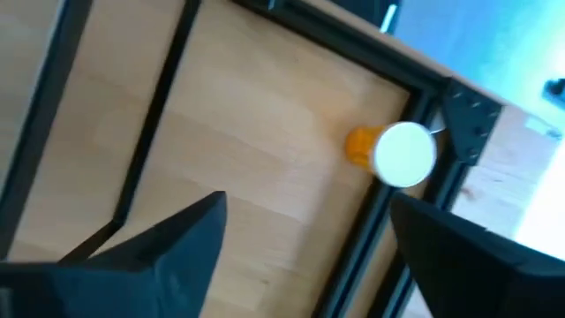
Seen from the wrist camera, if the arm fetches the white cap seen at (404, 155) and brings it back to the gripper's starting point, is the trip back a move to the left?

Yes.

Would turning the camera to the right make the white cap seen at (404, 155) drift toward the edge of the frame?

No.

